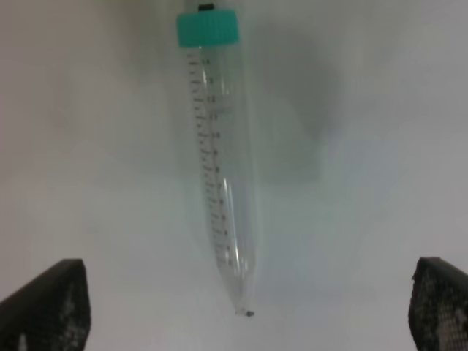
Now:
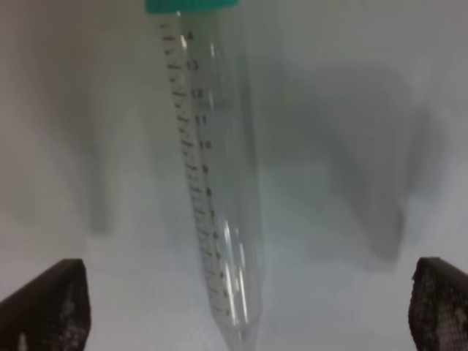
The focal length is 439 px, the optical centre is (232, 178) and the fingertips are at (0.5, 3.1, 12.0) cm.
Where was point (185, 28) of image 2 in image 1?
[204, 57]
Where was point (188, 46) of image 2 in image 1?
[205, 68]
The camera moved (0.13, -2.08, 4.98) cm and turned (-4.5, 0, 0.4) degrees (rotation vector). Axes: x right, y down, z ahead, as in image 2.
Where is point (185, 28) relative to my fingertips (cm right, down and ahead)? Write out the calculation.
In image 1: (204, 57)
Lens distortion: small
Corrected for the turn = (204, 57) rotated by (4.5, 0, -0.4) degrees = (202, 19)
Disparity in x = 202 - 185 = 17 px
Pixels from centre = 202 - 232 = -30 px
Depth = (focal length * move right - pixels from centre * move ahead) / disparity = (439 * 0.13 - (-30) * 4.98) / 17 = (57.07 - (-149.4)) / 17 = 206.47 / 17 = 12.1 cm
Right of the camera = (x - centre x) * depth / focal length = (185 - 232) * 12.1 / 439 = -1.3 cm
Down from the camera = (y - centre y) * depth / focal length = (28 - 178) * 12.1 / 439 = -4.1 cm
From the fingertips = (right, down, depth) - fingertips = (-1.3, -4.1, 12.1) - (0.5, 3.1, 12.0) = (-1.8, -7.2, 0.1) cm
Between the fingers? no
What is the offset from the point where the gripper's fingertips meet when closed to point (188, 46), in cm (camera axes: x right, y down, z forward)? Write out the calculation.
In image 1: (205, 68)
Lens distortion: small, but the shift is too small to rely on once the turn is undone
Depth by eye: about 12.1 cm
Right of the camera = (x - centre x) * depth / focal length = (188 - 232) * 12.1 / 439 = -1.2 cm
Down from the camera = (y - centre y) * depth / focal length = (46 - 178) * 12.1 / 439 = -3.6 cm
From the fingertips = (right, down, depth) - fingertips = (-1.2, -3.6, 12.1) - (0.5, 3.1, 12.0) = (-1.7, -6.7, 0.1) cm
Between the fingers? no
